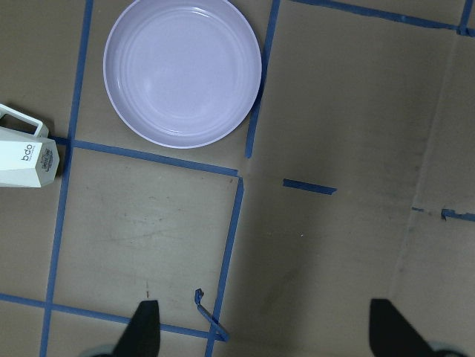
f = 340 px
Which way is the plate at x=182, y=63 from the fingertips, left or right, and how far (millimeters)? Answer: Should be 88 millimeters to the left.
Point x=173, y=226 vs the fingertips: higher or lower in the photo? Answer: In the photo, point x=173, y=226 appears higher than the fingertips.
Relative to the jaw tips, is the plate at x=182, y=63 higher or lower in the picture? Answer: In the picture, the plate at x=182, y=63 appears higher than the jaw tips.
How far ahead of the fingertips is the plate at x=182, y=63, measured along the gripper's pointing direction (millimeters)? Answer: Around 311 millimeters forward.
